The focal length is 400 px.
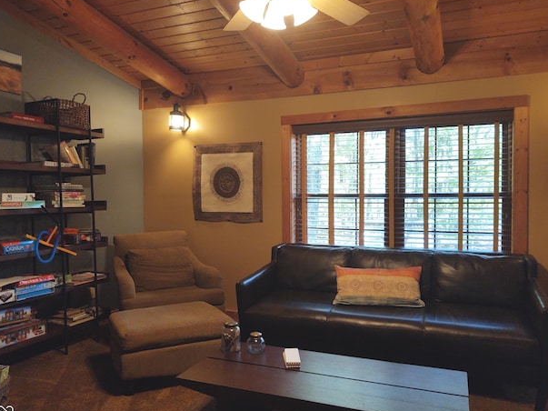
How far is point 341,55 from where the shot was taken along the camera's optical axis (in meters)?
3.69

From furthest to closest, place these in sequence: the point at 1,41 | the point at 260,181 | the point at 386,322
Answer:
the point at 260,181 → the point at 1,41 → the point at 386,322

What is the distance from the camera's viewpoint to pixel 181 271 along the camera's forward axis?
12.4ft

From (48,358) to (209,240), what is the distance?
1.78 m

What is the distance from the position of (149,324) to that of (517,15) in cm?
342

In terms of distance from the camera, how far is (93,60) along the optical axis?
3933 mm

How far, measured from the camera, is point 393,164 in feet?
11.9

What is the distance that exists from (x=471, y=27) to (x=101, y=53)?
3.35 metres

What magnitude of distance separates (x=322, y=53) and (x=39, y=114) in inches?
97.4

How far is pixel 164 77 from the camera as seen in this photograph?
3.97m

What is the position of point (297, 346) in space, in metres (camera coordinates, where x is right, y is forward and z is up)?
(0.17, 2.88, -1.02)

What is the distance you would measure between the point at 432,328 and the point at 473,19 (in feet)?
7.55

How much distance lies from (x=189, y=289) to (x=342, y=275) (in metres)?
1.39

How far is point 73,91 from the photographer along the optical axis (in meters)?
3.76

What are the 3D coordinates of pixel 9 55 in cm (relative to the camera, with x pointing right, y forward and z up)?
(-210, 320, 119)

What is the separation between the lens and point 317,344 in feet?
9.24

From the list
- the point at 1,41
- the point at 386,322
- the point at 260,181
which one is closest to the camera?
the point at 386,322

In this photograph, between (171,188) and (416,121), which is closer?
(416,121)

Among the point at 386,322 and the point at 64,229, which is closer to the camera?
the point at 386,322

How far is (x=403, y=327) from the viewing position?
8.44ft

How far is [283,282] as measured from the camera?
352cm

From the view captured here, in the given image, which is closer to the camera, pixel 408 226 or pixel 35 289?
pixel 35 289

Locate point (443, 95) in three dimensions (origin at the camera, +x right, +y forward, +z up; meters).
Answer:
(1.44, 3.39, 0.94)
